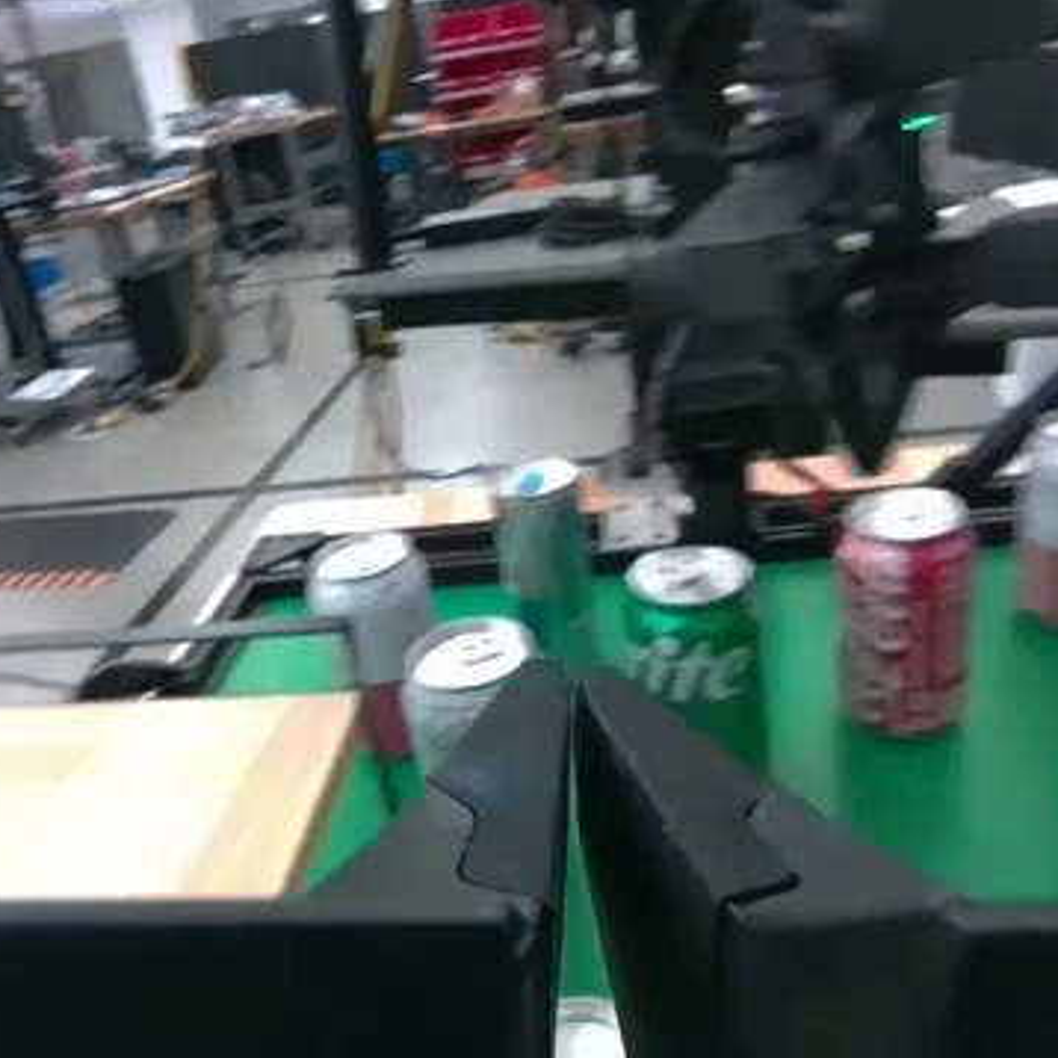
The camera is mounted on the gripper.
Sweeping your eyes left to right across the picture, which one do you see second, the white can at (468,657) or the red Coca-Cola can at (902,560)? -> the red Coca-Cola can
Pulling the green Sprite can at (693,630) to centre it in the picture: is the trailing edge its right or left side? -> right
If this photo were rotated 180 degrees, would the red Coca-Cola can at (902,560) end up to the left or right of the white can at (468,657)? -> left
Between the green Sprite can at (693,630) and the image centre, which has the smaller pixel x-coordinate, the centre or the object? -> the centre
